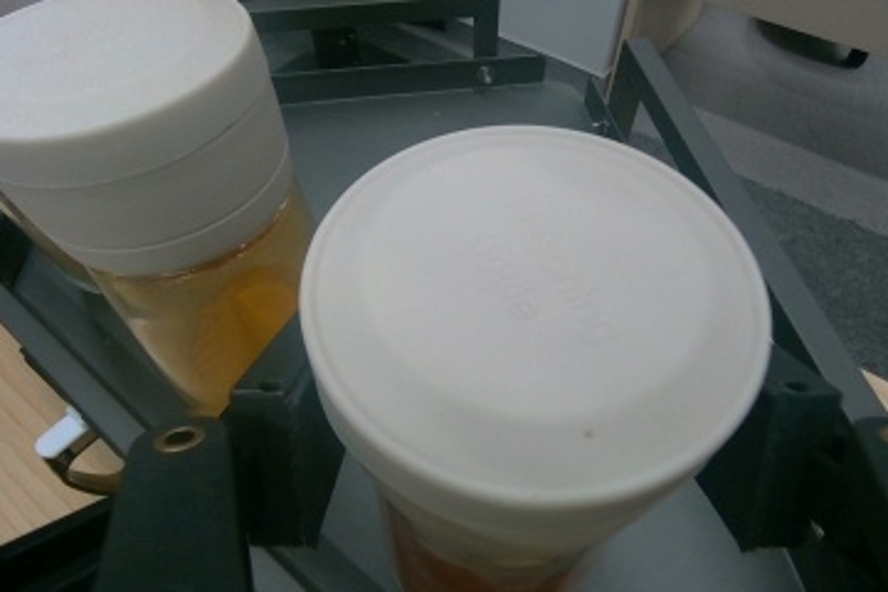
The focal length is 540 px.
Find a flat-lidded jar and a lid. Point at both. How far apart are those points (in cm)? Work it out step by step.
Flat-lidded jar: pixel (109, 107), depth ≈ 8.3 cm
Lid: pixel (536, 307), depth ≈ 6.3 cm
Offset in the image plane ≈ 7.0 cm
Depth offset = 8.3 − 6.3 = 2.0 cm
Distance = √(offset in the image plane² + depth offset²) = √(7.0² + 2.0²) = 7.3 cm
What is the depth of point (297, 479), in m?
0.07
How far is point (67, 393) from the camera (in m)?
0.17
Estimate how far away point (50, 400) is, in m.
0.31
